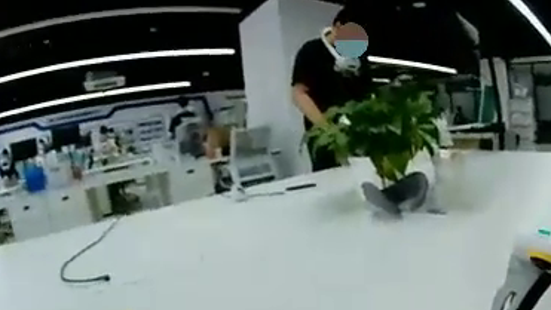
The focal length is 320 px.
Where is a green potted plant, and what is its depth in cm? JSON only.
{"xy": [389, 126], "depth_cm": 71.9}
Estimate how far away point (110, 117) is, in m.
4.323
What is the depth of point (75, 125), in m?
4.066
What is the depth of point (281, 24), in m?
3.228
